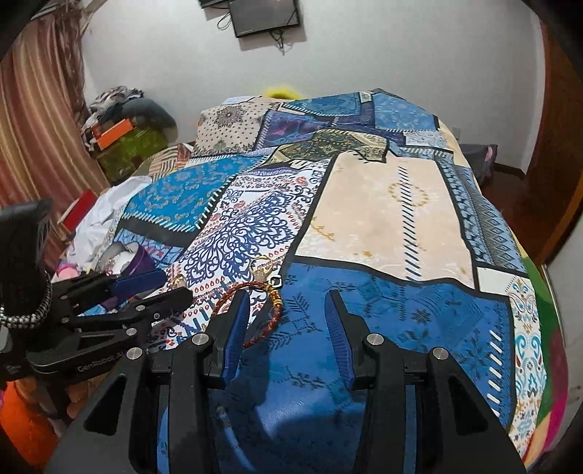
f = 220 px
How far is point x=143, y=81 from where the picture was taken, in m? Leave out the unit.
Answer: 1.179
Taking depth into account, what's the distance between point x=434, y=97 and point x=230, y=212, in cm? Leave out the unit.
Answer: 153.9
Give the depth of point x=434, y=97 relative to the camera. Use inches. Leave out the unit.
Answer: 39.2
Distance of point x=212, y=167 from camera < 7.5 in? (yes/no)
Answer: no
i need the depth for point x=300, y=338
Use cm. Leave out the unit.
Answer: 12.4
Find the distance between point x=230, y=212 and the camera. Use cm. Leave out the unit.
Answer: 31.2
